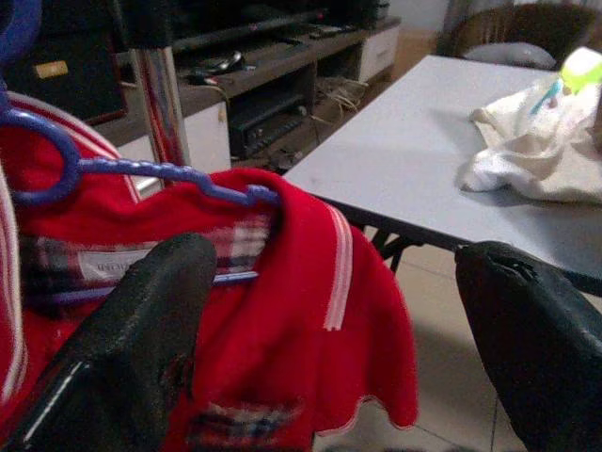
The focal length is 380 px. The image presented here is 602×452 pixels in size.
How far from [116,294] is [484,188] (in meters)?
0.382

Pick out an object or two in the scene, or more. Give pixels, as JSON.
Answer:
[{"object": "blue hanger", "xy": [142, 173]}]

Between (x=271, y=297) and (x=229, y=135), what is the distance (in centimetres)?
91.6

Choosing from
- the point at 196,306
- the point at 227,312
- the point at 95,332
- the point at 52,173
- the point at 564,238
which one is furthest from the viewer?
the point at 564,238

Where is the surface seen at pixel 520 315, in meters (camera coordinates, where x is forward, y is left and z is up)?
(0.071, -0.041, -0.017)

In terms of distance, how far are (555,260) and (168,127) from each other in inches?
11.82

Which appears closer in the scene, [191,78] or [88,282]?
[88,282]

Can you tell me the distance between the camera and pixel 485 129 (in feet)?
1.696

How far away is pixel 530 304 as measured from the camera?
6.8 cm

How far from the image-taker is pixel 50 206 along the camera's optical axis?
153 mm

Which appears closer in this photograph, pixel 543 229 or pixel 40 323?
pixel 40 323

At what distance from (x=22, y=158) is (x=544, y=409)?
0.171 metres

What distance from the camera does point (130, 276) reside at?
0.071m

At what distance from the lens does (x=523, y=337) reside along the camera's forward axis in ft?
0.232

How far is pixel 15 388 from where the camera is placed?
5.49 inches

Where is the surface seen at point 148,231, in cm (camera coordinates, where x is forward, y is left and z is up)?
(17.8, 7.2, -0.3)

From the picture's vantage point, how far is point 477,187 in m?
0.382

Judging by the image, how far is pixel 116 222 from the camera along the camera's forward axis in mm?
170
